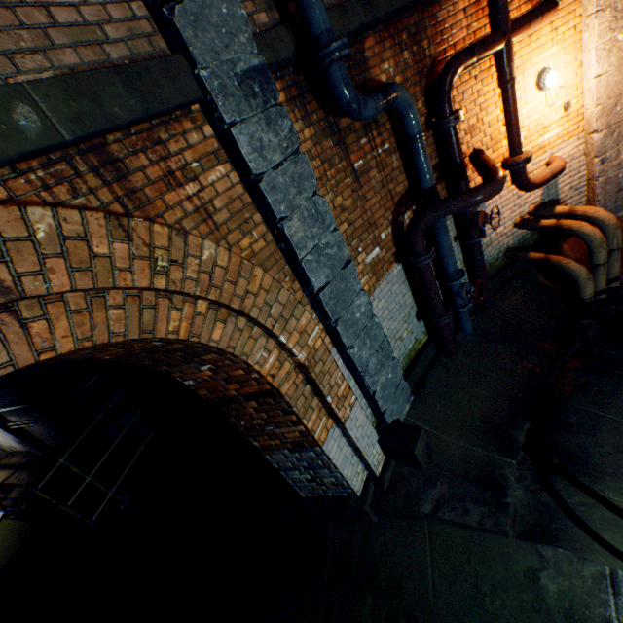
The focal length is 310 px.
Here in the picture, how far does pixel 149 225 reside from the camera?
1.84m

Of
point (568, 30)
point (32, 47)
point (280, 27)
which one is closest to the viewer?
point (32, 47)

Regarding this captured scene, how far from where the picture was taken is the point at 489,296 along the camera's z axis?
517 centimetres

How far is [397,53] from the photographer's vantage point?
11.9 feet

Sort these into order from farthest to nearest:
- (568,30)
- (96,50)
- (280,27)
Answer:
(568,30)
(280,27)
(96,50)

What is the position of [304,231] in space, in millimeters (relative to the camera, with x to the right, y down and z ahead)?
(-67, -737, 2857)

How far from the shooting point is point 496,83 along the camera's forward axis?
434 centimetres

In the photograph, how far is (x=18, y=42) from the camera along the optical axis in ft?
5.07

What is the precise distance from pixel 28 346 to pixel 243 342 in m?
1.34

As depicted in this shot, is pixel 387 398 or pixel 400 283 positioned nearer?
pixel 387 398

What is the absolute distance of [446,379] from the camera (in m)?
4.68

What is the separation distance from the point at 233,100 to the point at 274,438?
3.18 meters

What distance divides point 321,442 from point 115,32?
3.66m

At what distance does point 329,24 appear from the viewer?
8.45 ft

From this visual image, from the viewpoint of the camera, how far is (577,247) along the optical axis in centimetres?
555

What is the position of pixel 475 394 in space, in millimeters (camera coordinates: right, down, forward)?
(2341, 1188, 4445)

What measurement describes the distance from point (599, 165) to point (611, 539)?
5.36 meters

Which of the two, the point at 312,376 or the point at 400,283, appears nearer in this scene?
the point at 312,376

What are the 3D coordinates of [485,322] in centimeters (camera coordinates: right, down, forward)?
(289, 19, 518)

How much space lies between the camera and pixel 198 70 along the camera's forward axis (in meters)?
2.13

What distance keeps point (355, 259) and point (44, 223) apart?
2907 mm

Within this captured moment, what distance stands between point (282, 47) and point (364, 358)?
3.11m

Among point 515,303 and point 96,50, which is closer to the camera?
point 96,50
